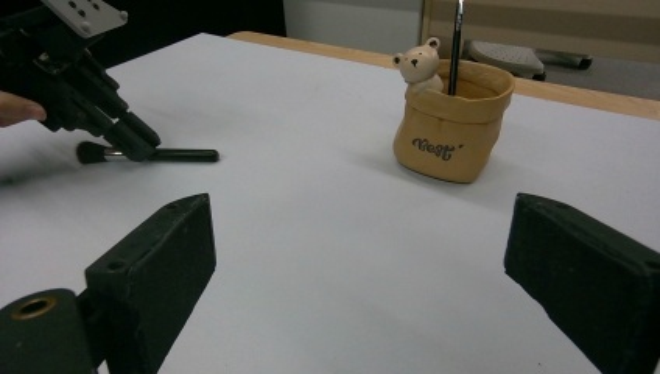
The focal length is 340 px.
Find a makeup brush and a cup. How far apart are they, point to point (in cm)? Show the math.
Makeup brush: pixel (92, 153), depth ≈ 33.7 cm
Cup: pixel (447, 134), depth ≈ 25.1 cm
Offset in the image plane ≈ 32.5 cm
Depth offset = 33.7 - 25.1 = 8.6 cm
Distance = √(offset in the image plane² + depth offset²) = √(32.5² + 8.6²) = 33.6 cm
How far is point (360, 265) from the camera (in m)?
0.226
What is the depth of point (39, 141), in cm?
38.1
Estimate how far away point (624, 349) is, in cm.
6.5
